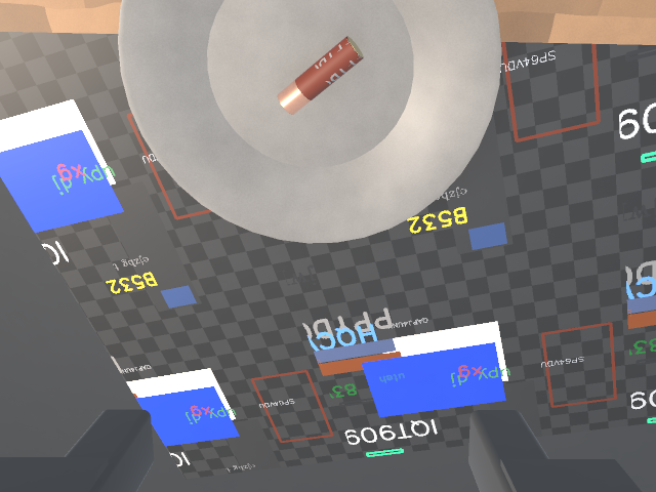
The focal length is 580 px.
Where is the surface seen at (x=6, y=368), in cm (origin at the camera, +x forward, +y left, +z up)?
(137.0, 75.7, -28.9)

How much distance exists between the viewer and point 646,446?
1.32 m

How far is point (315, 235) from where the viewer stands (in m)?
0.36

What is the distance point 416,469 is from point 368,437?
1046 millimetres

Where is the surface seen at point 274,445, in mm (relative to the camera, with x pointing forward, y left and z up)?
(491, 45, -168)

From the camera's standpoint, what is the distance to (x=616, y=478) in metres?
0.11

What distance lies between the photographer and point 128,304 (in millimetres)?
426

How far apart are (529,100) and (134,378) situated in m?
0.35

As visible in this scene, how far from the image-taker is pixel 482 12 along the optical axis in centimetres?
28.5

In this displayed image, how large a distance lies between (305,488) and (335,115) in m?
1.36

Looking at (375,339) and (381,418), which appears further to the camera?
(381,418)

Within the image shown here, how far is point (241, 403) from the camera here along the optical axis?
1.536 feet

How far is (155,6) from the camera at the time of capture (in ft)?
0.99

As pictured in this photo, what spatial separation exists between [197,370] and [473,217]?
24.1 cm

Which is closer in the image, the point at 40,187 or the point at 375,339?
the point at 40,187

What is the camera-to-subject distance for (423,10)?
29.7 cm

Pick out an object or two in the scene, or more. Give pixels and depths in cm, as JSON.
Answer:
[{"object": "plate", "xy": [337, 138], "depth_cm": 34.1}, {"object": "battery", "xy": [320, 76], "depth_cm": 30.9}]

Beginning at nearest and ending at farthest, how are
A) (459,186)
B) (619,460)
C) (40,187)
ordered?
(459,186) < (40,187) < (619,460)
